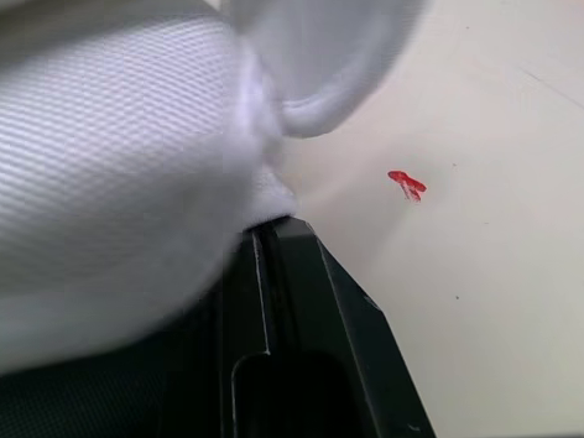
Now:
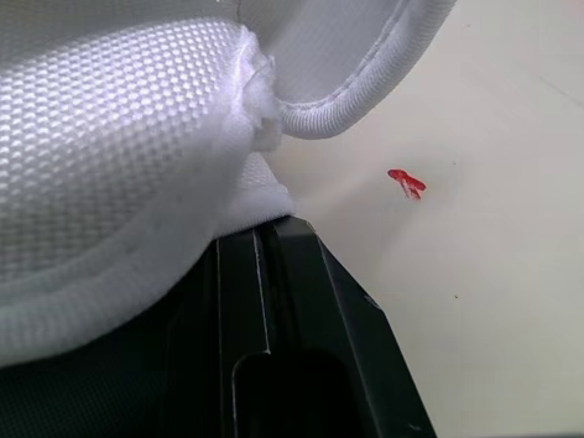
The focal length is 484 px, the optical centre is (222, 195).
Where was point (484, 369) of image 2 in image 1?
[483, 369]
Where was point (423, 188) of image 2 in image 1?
[424, 190]
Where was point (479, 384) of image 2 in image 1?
[478, 384]
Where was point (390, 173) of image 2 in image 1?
[390, 175]
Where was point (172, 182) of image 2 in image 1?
moved
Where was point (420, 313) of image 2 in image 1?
[418, 313]
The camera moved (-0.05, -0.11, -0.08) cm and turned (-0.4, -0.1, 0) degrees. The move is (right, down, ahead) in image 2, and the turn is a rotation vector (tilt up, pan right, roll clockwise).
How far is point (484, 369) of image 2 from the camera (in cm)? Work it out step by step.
Match in image 1: (483, 369)
Lens distortion: small
Without the rotation = (483, 369) rotated by (0.4, 0.1, 0) degrees = (483, 365)
Parallax in y = 365 - 369 = -4 px, too small to triangulate
Depth ≈ 10.3 cm
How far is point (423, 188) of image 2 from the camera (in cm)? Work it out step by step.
Match in image 1: (424, 190)
Lens distortion: small
Without the rotation = (424, 190) rotated by (0.4, 0.1, 0) degrees = (425, 187)
Parallax in x = 425 - 423 = 2 px, too small to triangulate
Depth ≈ 14.1 cm
